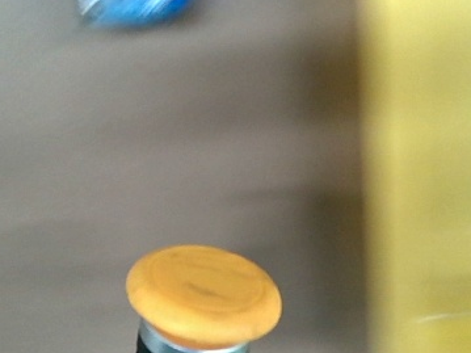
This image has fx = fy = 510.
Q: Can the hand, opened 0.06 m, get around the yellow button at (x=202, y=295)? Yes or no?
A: Yes
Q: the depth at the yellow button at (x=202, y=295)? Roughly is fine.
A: It's 0.13 m away.
